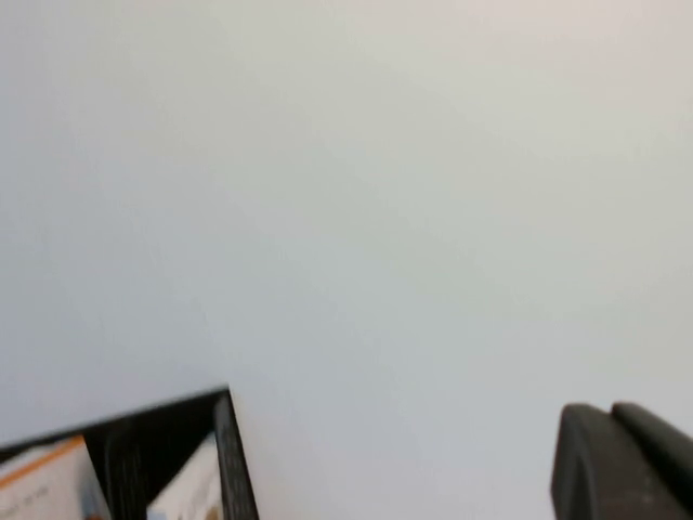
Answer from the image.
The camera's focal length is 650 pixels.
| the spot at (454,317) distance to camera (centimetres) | 59.1 |
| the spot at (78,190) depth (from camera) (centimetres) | 58.2 |
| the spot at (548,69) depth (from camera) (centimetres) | 57.9 |
